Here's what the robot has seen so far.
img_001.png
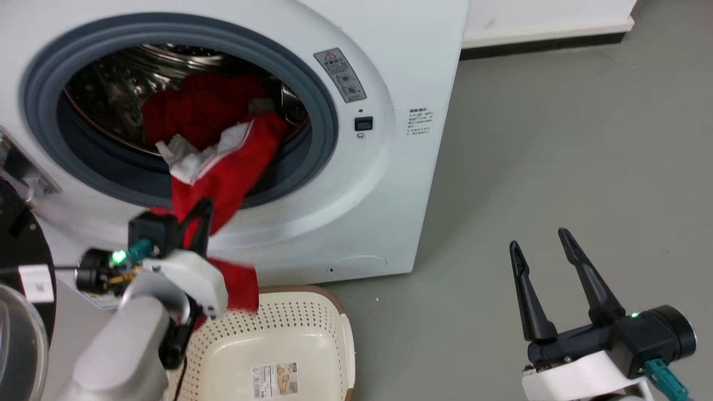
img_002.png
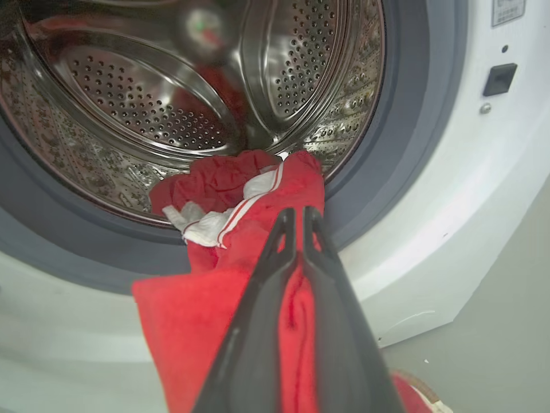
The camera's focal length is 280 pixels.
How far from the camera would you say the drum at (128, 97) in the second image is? Its depth is about 533 millimeters.
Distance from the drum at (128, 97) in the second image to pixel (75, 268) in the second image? Around 400 millimeters.
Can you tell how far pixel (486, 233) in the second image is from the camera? Roughly 289 millimeters from the viewpoint.
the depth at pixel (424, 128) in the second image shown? That's 200 millimeters.
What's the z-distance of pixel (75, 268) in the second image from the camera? About 237 millimeters.
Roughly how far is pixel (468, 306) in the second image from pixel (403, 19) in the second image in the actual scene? Best guess: 571 millimeters.
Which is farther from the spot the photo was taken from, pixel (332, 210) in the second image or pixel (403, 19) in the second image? My answer is pixel (332, 210) in the second image.
